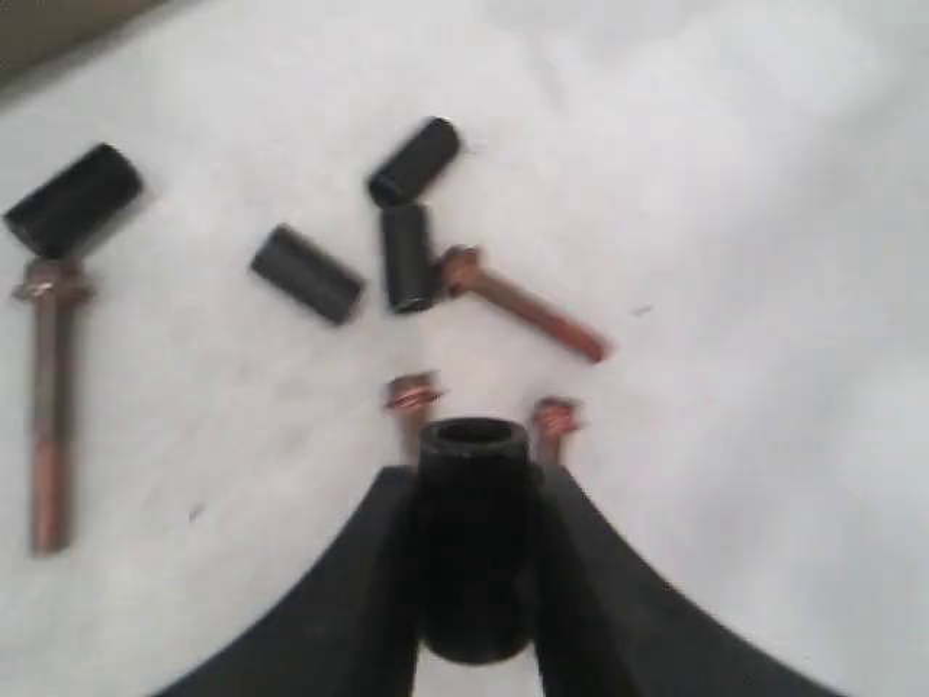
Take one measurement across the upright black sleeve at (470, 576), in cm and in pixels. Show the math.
Physical size: about 3.6 cm
Endpoints: (468, 664), (475, 419)
Size in the image = sqrt((475 - 468)^2 + (664 - 419)^2) = 245 px
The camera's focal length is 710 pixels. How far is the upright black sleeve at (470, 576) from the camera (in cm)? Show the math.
Distance = focal length * physical size / size in the image = 710 * 3.6 / 245 = 10.4 cm
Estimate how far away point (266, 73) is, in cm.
31.5
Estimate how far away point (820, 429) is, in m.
0.378
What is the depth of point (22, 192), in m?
0.261
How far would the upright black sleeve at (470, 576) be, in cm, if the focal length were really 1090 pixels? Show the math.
Distance = focal length * physical size / size in the image = 1090 * 3.6 / 245 = 16.0 cm
